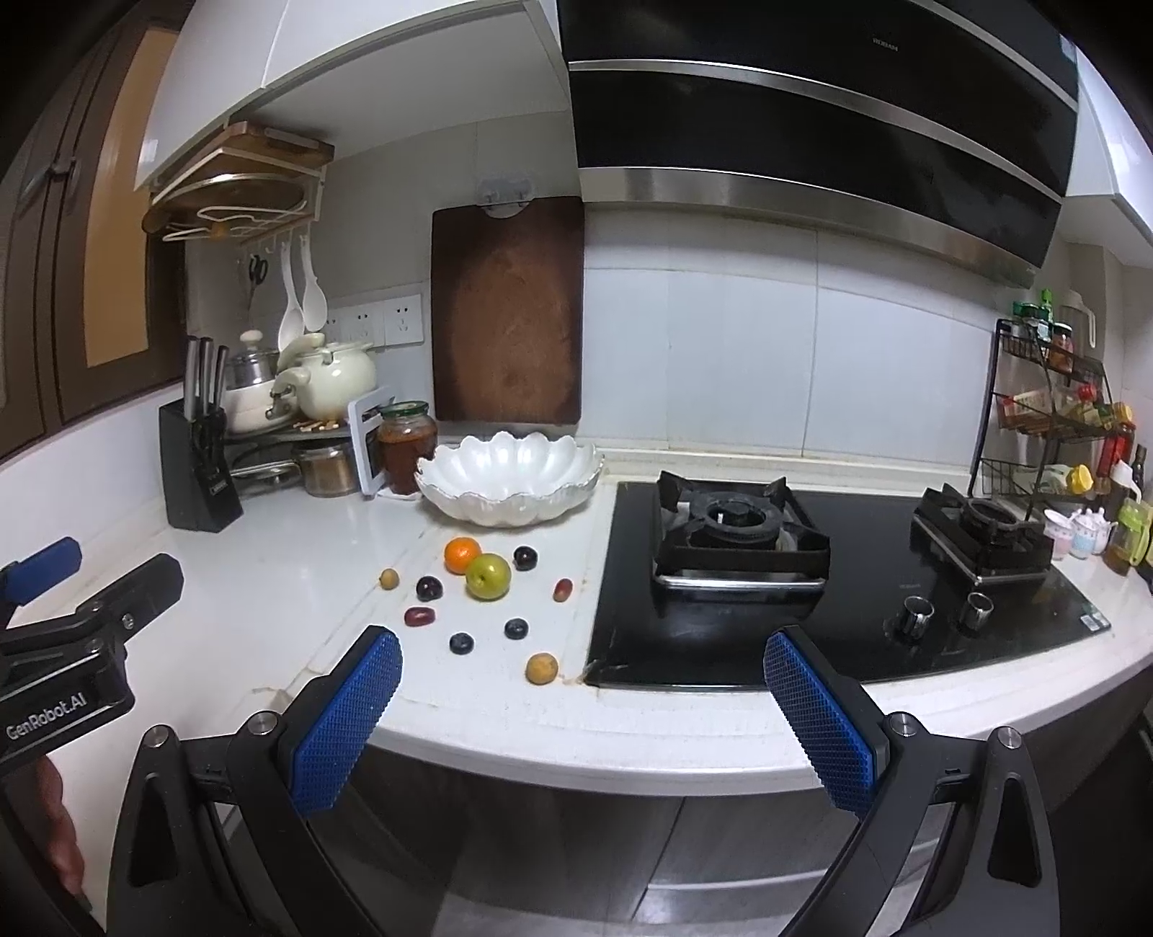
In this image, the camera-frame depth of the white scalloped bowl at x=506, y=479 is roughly 74.6 centimeters.
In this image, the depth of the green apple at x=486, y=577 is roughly 44.2 centimeters.
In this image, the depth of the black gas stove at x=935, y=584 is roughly 43.4 centimeters.
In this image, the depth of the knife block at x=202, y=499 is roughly 54.8 centimeters.
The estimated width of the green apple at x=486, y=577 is 4.9 centimeters.
